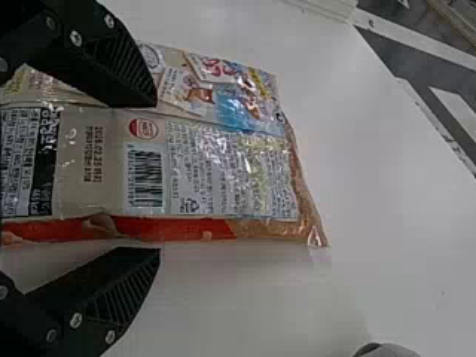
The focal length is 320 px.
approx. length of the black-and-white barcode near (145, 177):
3.1 cm
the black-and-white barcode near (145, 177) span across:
1.8 cm
